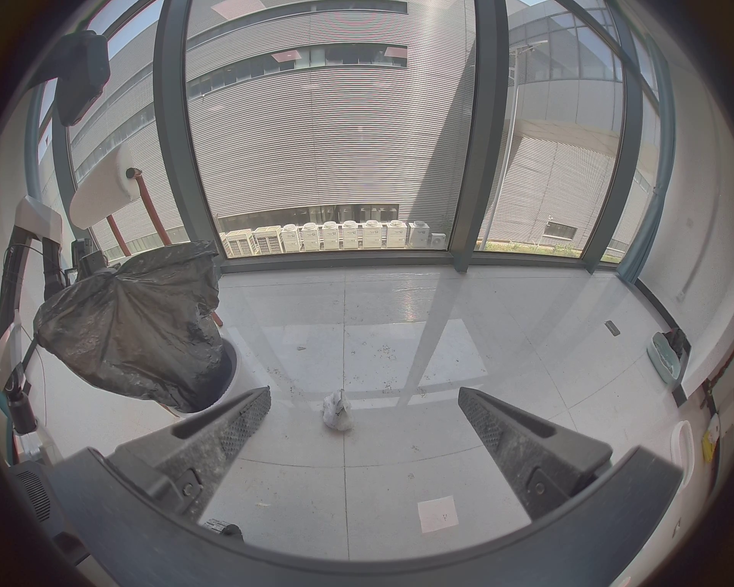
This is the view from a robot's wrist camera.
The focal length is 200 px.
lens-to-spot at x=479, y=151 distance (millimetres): 743
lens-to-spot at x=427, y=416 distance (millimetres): 574
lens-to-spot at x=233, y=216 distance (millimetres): 977
